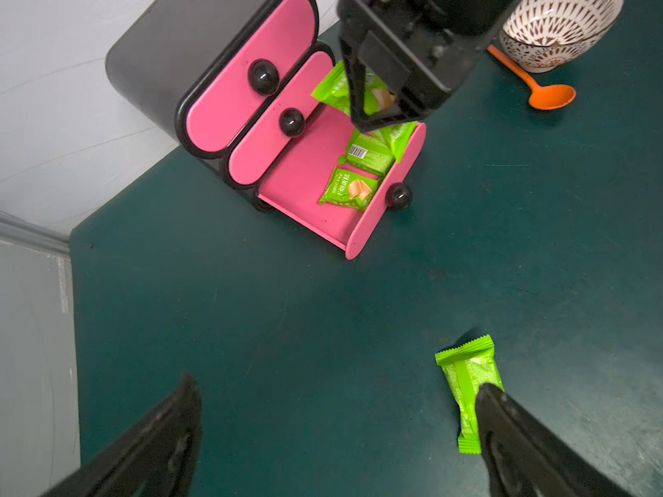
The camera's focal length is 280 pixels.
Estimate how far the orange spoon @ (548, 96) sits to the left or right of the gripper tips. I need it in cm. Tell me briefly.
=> Estimate: 24.1 centimetres to the right.
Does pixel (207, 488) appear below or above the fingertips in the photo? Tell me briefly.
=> Pixel (207, 488) appears below the fingertips in the photo.
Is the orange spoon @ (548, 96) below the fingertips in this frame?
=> No.
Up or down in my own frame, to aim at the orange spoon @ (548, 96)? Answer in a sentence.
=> Shift up, then it points at the orange spoon @ (548, 96).
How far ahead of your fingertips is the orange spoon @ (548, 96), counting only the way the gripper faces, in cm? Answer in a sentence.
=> That'd be 29.5 centimetres.
